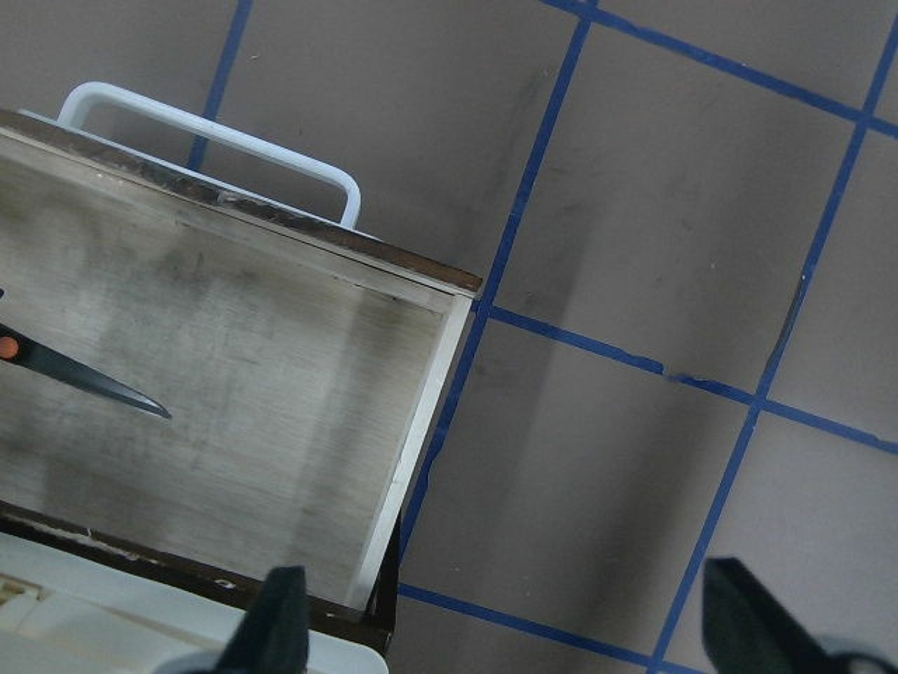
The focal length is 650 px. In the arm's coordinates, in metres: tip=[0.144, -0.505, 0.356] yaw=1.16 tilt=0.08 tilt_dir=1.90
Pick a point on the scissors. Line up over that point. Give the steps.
Scissors: at (20, 350)
Going straight down, the gripper lands at: (443, 391)
Offset right in the picture ≈ -0.199 m
Offset up in the picture ≈ 0.051 m
Picture right, in the arm's axes = (cos(yaw), sin(yaw)) = (cos(1.16), sin(1.16)) = (0.399, 0.917)
Picture up, in the arm's axes = (-sin(yaw), cos(yaw)) = (-0.917, 0.399)
Move = offset right × picture right + offset up × picture up = -0.199 × (0.399, 0.917) + 0.051 × (-0.917, 0.399) = (-0.126, -0.162) m
Target = tip + move = (0.144, -0.505) + (-0.126, -0.162) = (0.018, -0.667) m
Distance to move = √((-0.126)² + (-0.162)²) = 0.205 m
Lined up before the move (within 0.02 m)? 0.205 ≥ 0.02, so no
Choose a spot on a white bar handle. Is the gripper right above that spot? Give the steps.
White bar handle: at (89, 94)
Going straight down, the gripper lands at: (443, 391)
Offset right in the picture ≈ -0.193 m
Offset up in the picture ≈ 0.184 m
Picture right, in the arm's axes = (cos(yaw), sin(yaw)) = (cos(1.16), sin(1.16)) = (0.399, 0.917)
Picture up, in the arm's axes = (-sin(yaw), cos(yaw)) = (-0.917, 0.399)
Move = offset right × picture right + offset up × picture up = -0.193 × (0.399, 0.917) + 0.184 × (-0.917, 0.399) = (-0.246, -0.104) m
Target = tip + move = (0.144, -0.505) + (-0.246, -0.104) = (-0.102, -0.609) m
Distance to move = √((-0.246)² + (-0.104)²) = 0.267 m
Lined up (within 0.02 m)? 0.267 ≥ 0.02, so no
